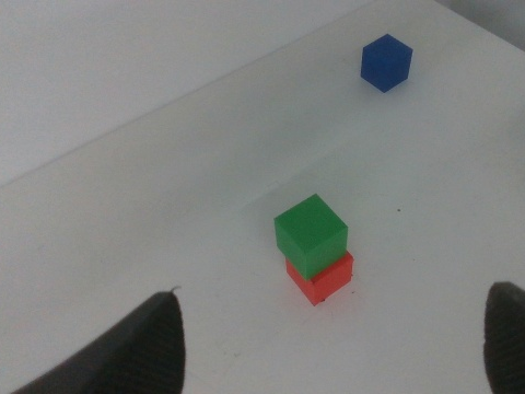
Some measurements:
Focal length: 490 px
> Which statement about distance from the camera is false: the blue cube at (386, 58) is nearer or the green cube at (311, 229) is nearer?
the blue cube is nearer
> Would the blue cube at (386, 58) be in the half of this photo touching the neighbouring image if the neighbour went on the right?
yes
